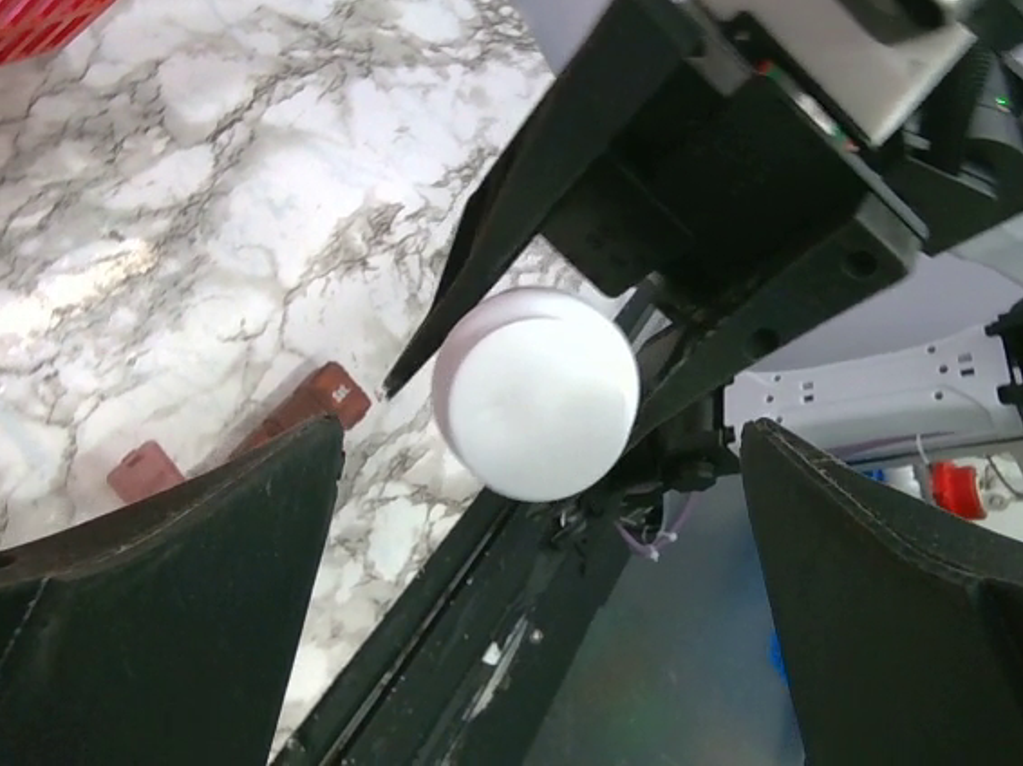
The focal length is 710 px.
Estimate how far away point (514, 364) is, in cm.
14.5
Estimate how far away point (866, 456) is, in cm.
52.1
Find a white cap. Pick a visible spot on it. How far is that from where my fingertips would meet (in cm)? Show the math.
Where the fingertips would meet: at (538, 430), depth ≈ 14.9 cm
White cap: at (537, 382), depth ≈ 14.6 cm
Forward = object depth − fingertip depth = 14.6 − 14.9 = -0.3 cm
Right of the fingertips ≈ 0.0 cm
Down from the fingertips ≈ -1.0 cm
Distance = √(forward² + right² + down²) = √((-0.3)² + 0.0² + (-1.0)²) = 1.0 cm
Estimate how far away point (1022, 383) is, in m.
0.436
